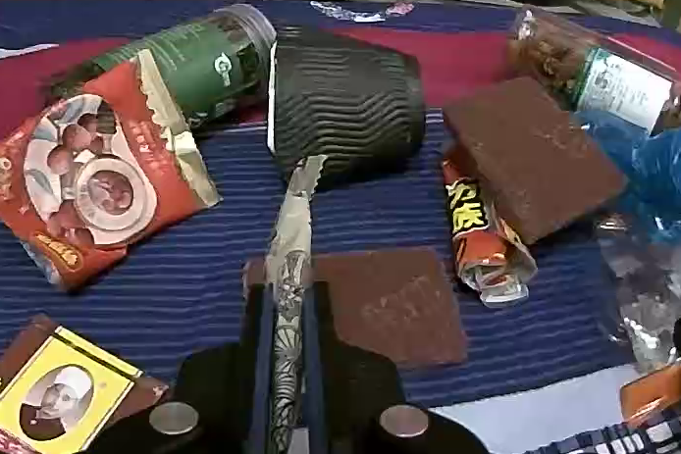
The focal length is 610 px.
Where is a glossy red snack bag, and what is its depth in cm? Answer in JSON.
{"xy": [103, 170], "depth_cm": 26.0}
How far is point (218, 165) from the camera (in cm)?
31.6
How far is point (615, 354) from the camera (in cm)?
23.0
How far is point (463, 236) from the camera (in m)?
0.265
